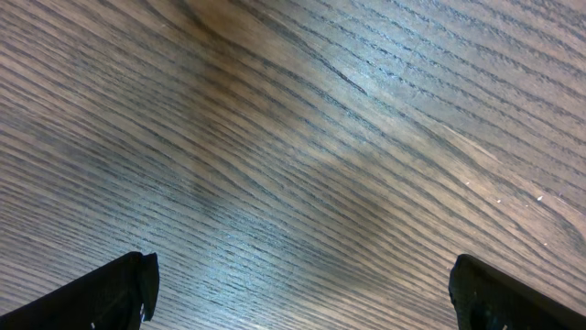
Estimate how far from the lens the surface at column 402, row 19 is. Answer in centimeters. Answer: 10.9 cm.
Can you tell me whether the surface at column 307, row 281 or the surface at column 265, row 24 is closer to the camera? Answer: The surface at column 265, row 24.
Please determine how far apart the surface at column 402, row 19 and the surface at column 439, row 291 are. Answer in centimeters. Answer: 12.7 cm.
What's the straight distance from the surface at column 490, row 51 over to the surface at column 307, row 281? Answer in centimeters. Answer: 12.4 cm.
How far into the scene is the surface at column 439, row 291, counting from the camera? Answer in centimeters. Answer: 14.8 cm.
